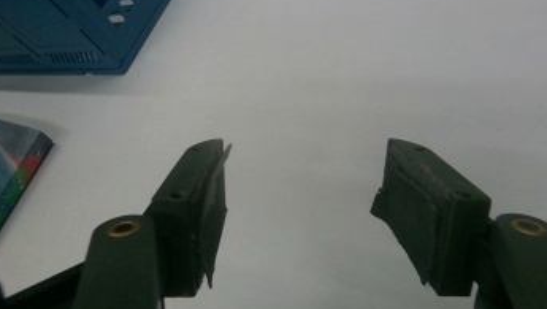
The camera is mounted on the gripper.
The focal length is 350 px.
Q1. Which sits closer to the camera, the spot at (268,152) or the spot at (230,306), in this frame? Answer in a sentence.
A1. The spot at (230,306) is the nearer one.

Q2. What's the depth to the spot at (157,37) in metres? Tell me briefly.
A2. About 0.288 m.

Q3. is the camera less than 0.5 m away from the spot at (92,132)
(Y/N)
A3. Y

